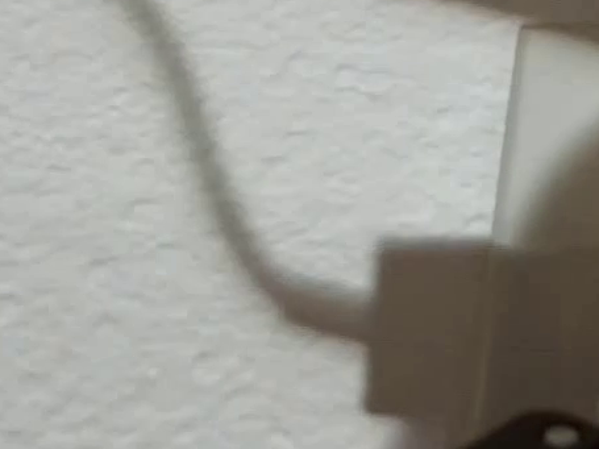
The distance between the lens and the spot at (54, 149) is 23.6 centimeters.
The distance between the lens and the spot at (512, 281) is 18.6 centimeters.
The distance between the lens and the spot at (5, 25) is 25.8 centimeters.
